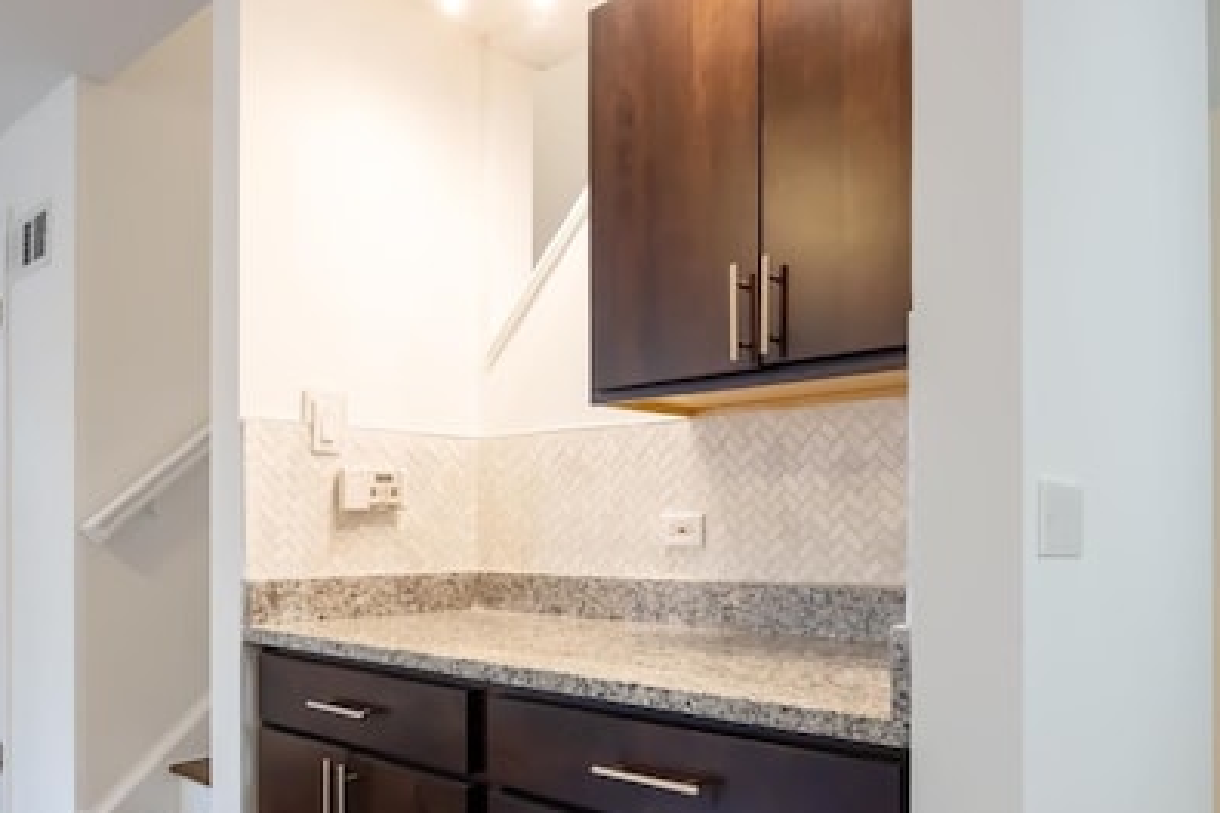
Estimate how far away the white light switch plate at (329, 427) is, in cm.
211.5
